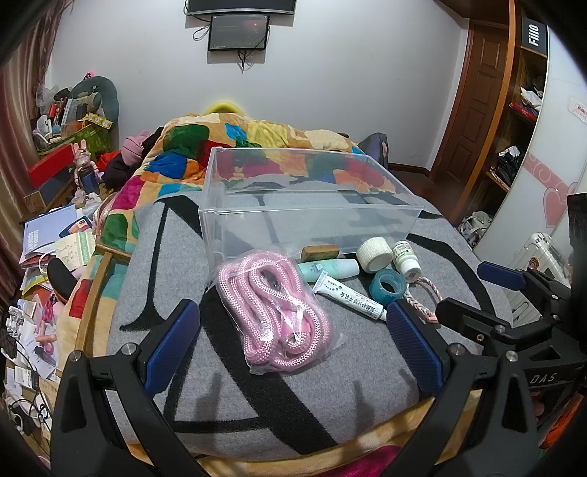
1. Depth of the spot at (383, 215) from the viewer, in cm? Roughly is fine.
24 centimetres.
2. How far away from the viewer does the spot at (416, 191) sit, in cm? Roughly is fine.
193 centimetres.
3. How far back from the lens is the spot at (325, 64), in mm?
1329 millimetres.
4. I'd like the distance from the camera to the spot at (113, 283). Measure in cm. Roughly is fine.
30 centimetres.
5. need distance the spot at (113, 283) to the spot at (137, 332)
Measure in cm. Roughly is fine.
24 centimetres.
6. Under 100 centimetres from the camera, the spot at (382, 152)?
No.
